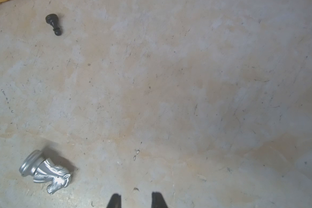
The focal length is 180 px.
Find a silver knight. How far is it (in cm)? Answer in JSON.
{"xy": [47, 173], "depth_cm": 19.4}
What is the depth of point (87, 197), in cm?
20.0
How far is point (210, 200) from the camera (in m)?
0.182
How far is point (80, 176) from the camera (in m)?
0.205
